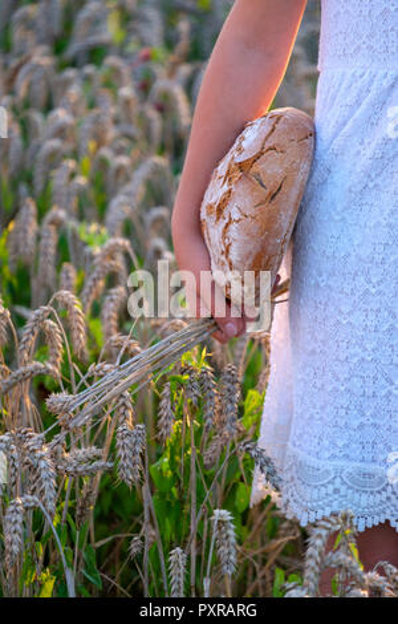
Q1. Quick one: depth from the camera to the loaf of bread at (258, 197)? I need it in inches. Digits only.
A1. 66

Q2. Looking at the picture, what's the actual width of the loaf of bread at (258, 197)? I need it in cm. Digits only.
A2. 12

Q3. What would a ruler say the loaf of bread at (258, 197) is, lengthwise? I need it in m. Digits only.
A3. 0.25

